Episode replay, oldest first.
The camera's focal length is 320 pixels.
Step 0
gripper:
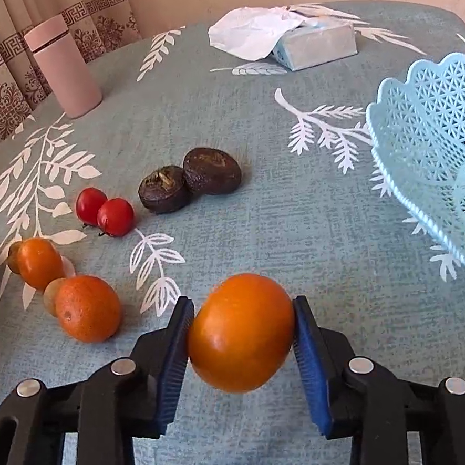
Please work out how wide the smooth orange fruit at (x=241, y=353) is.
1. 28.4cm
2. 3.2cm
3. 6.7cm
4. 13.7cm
2
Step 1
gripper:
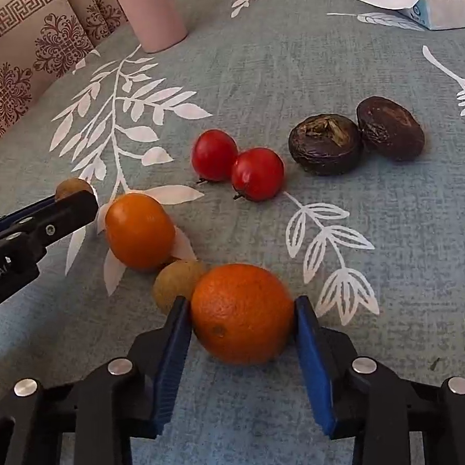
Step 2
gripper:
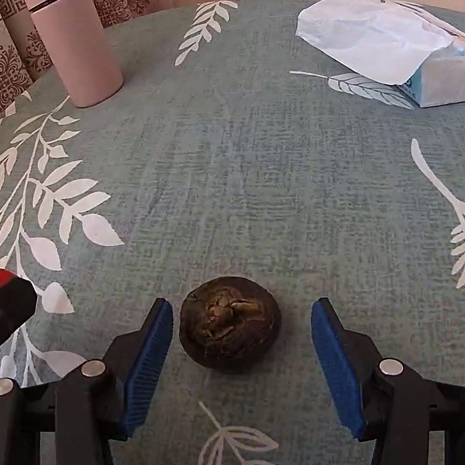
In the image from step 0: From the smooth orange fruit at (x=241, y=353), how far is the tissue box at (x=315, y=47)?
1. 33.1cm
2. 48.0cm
1
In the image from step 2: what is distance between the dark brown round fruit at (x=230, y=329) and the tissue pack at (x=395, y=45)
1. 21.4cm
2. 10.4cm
1
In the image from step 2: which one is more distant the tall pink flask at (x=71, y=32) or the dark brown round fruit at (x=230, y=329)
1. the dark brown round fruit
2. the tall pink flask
2
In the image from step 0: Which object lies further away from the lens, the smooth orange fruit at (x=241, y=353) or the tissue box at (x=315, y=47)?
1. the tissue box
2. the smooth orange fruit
1
